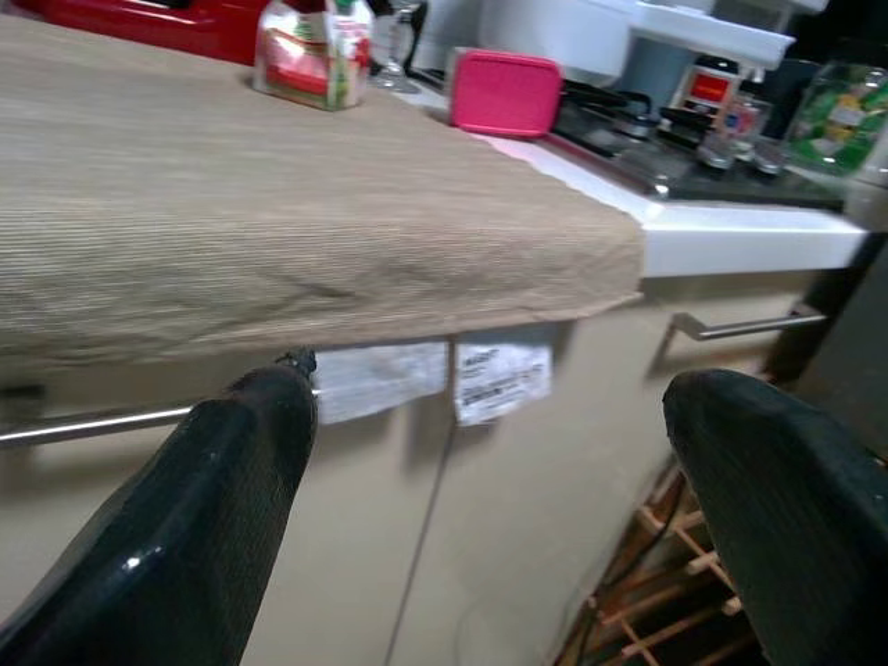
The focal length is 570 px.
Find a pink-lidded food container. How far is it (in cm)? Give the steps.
Location: (504, 93)
Endpoints: (497, 133), (507, 54)
Size in pixels = √((507 - 497)² + (133 - 54)²) = 80 px
Actual size ≈ 6.5 cm
Depth = focal length · actual size / size in pixels = 570 · 6.5 / 80 = 46.3 cm
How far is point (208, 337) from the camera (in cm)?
23.5
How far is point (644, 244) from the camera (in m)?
0.345
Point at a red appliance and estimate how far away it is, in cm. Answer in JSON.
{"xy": [214, 28], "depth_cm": 47.1}
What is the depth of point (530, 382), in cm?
36.7
